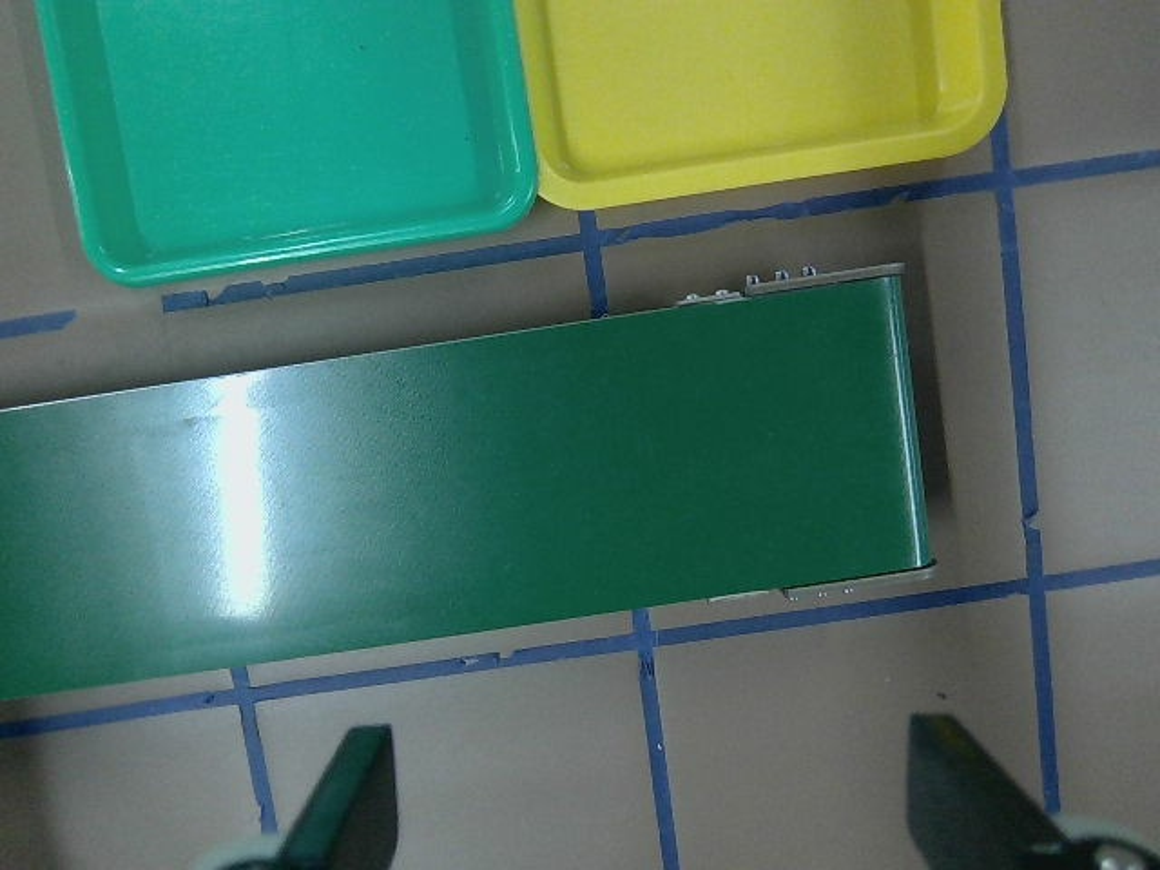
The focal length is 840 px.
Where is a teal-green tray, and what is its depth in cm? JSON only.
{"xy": [240, 135], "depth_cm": 47.1}
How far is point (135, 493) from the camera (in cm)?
42.6
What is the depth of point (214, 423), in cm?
42.3
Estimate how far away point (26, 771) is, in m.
0.52
